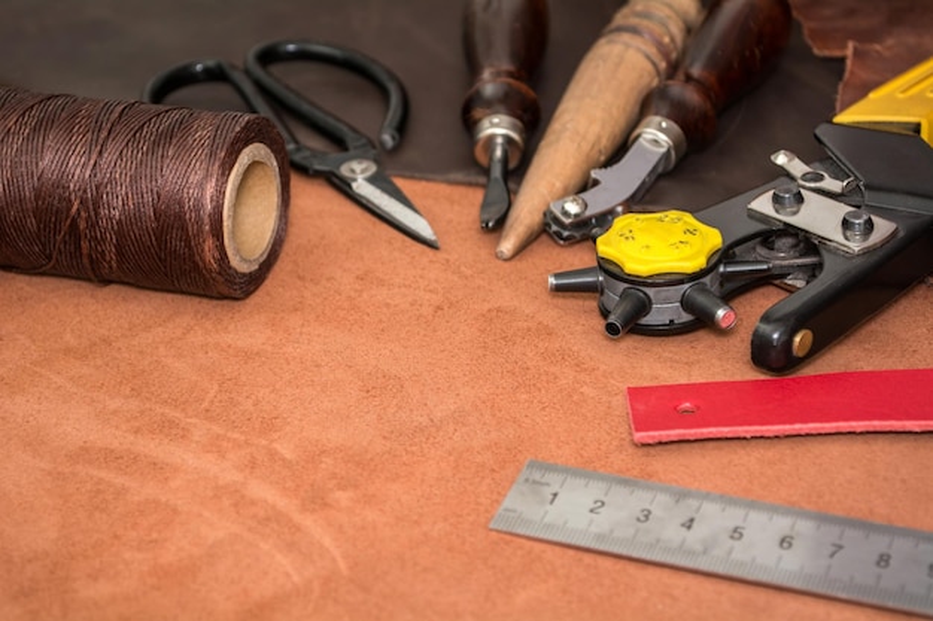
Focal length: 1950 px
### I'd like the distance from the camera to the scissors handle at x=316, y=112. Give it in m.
I'd estimate 0.518 metres.

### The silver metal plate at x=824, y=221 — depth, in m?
The depth is 0.445 metres.

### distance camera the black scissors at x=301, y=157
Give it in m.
The camera is 0.508 metres from the black scissors at x=301, y=157.

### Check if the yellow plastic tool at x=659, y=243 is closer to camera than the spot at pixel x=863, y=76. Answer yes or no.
yes

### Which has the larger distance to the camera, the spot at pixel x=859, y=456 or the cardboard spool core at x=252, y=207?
Probably the cardboard spool core at x=252, y=207.

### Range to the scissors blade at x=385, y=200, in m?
0.496 metres from the camera.

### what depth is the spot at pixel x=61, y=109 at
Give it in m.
The camera is 0.469 metres from the spot at pixel x=61, y=109.

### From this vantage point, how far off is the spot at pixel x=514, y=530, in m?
I'd estimate 0.406 metres.

